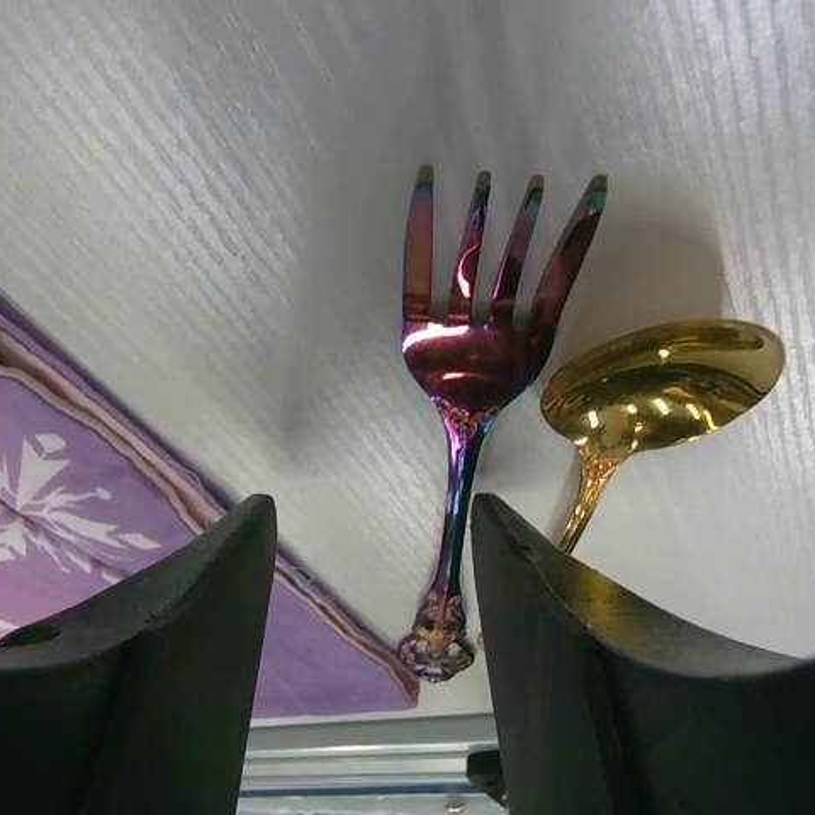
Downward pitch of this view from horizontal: 43 degrees
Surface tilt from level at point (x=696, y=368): 19 degrees
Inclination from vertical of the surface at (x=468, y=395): 87 degrees
